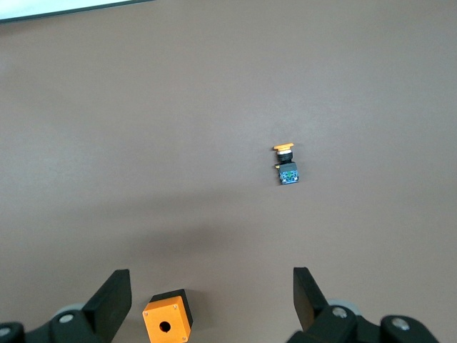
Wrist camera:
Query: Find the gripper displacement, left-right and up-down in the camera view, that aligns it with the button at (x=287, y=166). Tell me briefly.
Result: About 125 mm to the right and 28 mm up.
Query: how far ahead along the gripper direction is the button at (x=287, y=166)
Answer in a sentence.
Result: I'd say 375 mm.
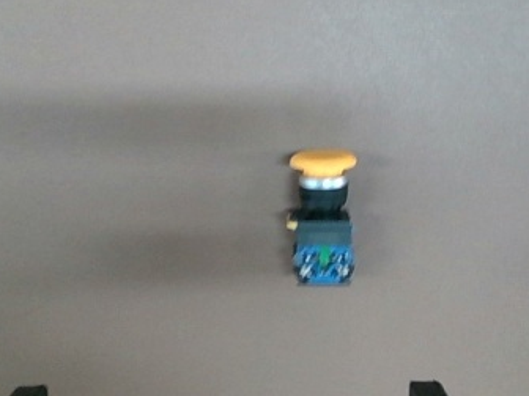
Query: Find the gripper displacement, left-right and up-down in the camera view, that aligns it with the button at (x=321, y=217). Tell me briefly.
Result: About 44 mm to the right and 9 mm up.
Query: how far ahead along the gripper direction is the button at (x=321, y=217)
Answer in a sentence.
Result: I'd say 204 mm.
